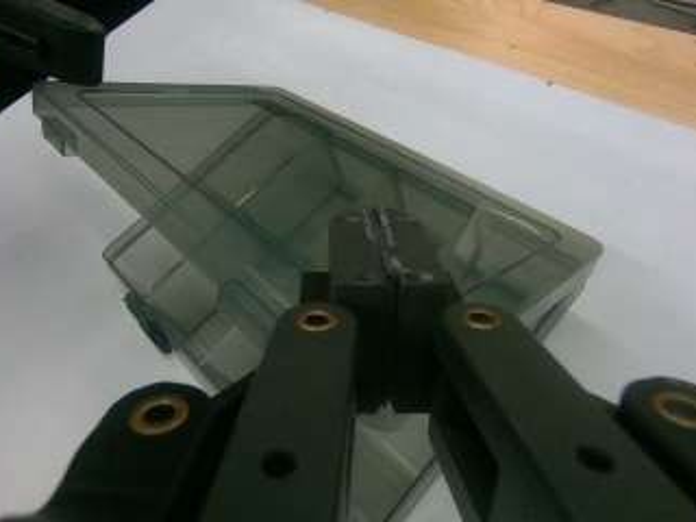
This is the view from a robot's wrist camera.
How far away does the lid seen at [309, 166] sit from the point where this was shot? Approximately 25 cm.
Judge whether the surface at [177, 309] lies more than 56 cm away from the camera. No.
how far away is the surface at [214, 77] from the camera in this shot Approximately 39 cm.
Depth to the surface at [390, 75], please. Approximately 33 cm.
Which of the surface at [125, 246] or the surface at [462, 31] is the shorter distance from the camera? The surface at [125, 246].
Which is farther away in this picture, the surface at [549, 183] or the surface at [470, 218]? The surface at [549, 183].
